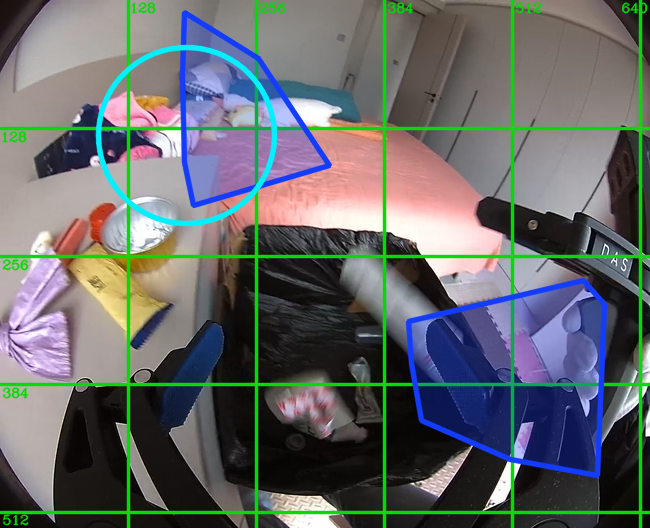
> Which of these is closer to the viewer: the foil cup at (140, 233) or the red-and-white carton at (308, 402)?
The foil cup.
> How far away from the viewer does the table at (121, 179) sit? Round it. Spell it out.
Twenty-seven centimetres.
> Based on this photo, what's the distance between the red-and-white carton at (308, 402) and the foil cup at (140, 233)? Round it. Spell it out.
Thirty-three centimetres.
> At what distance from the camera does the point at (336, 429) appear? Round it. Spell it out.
Thirty-five centimetres.
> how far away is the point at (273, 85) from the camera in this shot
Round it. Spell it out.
One hundred forty-eight centimetres.
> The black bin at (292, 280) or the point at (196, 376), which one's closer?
The point at (196, 376).
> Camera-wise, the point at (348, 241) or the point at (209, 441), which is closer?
The point at (209, 441).
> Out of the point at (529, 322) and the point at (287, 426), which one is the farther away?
The point at (529, 322).
